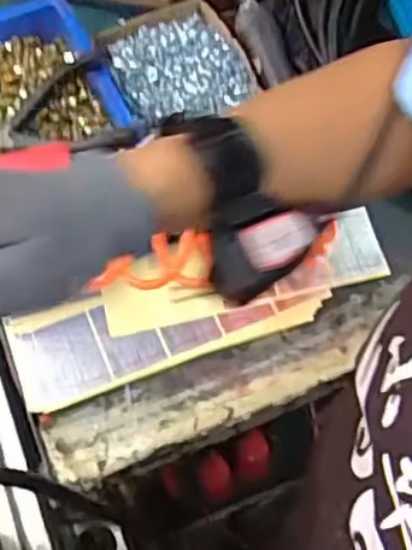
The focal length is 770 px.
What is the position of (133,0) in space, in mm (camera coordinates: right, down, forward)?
(-85, -318, 893)

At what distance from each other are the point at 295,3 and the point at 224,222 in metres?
0.545

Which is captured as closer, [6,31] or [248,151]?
[248,151]

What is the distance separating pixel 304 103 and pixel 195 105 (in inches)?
15.81

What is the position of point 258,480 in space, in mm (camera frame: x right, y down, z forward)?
(70, 276, 1030)

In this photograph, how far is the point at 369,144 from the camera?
41.9 cm

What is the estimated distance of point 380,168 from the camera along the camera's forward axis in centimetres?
43.0

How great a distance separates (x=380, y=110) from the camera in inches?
16.33

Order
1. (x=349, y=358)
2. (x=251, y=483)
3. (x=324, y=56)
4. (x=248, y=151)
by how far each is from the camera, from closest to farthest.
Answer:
(x=248, y=151) < (x=349, y=358) < (x=324, y=56) < (x=251, y=483)

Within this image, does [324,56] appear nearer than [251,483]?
Yes

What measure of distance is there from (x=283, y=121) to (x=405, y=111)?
0.068 meters

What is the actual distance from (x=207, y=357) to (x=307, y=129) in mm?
336

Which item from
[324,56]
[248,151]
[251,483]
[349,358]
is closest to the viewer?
[248,151]

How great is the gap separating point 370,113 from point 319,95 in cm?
2.9

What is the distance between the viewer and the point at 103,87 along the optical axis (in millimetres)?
759

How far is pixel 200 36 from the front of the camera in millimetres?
821

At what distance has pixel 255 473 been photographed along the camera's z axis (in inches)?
40.20

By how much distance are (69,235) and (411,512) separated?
17.6cm

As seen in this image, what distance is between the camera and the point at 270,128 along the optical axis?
400 mm

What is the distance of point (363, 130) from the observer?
1.365 ft

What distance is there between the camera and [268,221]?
15.24 inches

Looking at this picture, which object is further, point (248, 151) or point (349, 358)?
point (349, 358)

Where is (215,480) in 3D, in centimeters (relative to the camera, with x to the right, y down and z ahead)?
(1.2, 27.0, 100.7)
